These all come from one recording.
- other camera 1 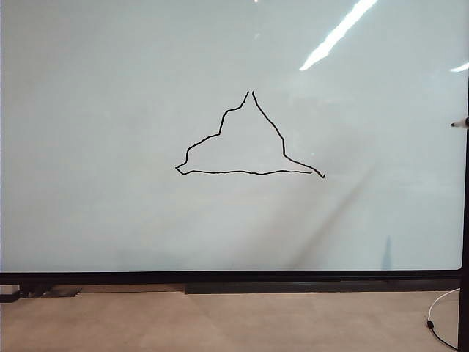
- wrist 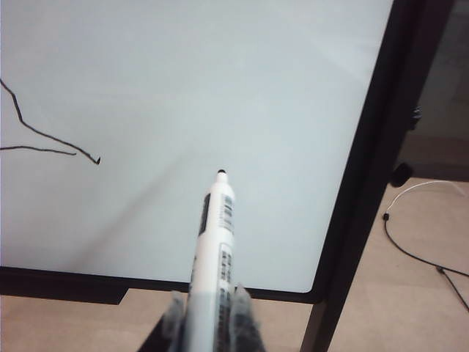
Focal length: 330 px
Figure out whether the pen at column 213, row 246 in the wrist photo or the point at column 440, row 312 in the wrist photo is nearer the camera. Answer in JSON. {"answer": "pen at column 213, row 246 in the wrist photo"}
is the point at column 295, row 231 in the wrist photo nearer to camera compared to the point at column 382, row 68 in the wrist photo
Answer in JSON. {"answer": false}
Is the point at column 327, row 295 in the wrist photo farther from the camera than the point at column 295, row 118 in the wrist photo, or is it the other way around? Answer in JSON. {"answer": "point at column 327, row 295 in the wrist photo"}
